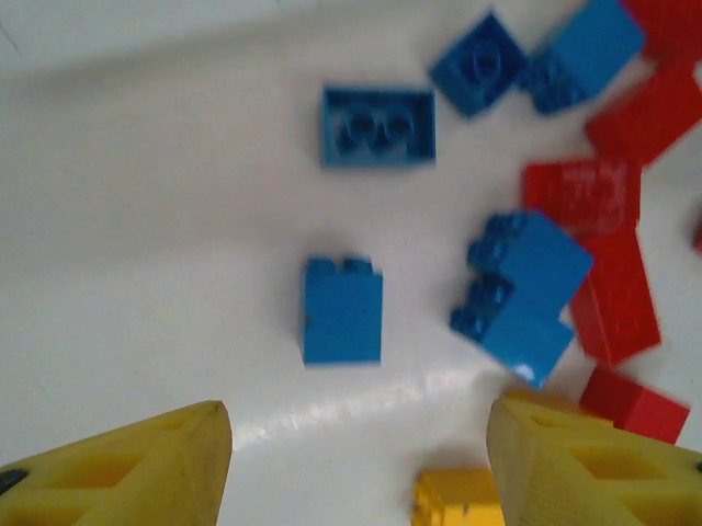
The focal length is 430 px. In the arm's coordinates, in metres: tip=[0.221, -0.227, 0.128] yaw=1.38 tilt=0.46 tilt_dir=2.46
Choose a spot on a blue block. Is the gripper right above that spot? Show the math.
Blue block: at (342, 295)
Spot straight below the gripper: (313, 342)
Error right in the image ≈ 0.012 m
Error up in the image ≈ 0.019 m
Image right, in the arm's axes = (cos(yaw), sin(yaw)) = (cos(1.38), sin(1.38)) = (0.190, 0.982)
Image up, in the arm's axes = (-sin(yaw), cos(yaw)) = (-0.982, 0.190)
Move = error right × image right + error up × image up = 0.012 × (0.190, 0.982) + 0.019 × (-0.982, 0.190) = (-0.016, 0.015) m
Target = tip + move = (0.221, -0.227) + (-0.016, 0.015) = (0.205, -0.212) m
Distance to move = √((-0.016)² + 0.015²) = 0.022 m
Lined up (within 0.02 m)? 0.022 ≥ 0.02, so no
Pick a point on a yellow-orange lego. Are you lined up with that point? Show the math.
Yellow-orange lego: at (452, 498)
Spot straight below the gripper: (313, 342)
Error right in the image ≈ 0.063 m
Error up in the image ≈ -0.078 m
Image right, in the arm's axes = (cos(yaw), sin(yaw)) = (cos(1.38), sin(1.38)) = (0.190, 0.982)
Image up, in the arm's axes = (-sin(yaw), cos(yaw)) = (-0.982, 0.190)
Move = error right × image right + error up × image up = 0.063 × (0.190, 0.982) + (-0.078) × (-0.982, 0.190) = (0.089, 0.047) m
Target = tip + move = (0.221, -0.227) + (0.089, 0.047) = (0.310, -0.180) m
Distance to move = √(0.089² + 0.047²) = 0.101 m
Lined up (within 0.02 m)? 0.101 ≥ 0.02, so no
